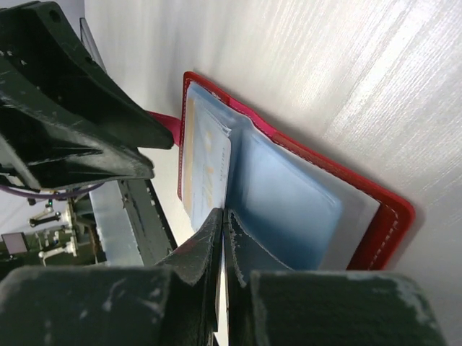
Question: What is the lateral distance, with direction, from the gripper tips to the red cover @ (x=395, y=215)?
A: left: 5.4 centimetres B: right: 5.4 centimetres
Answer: B

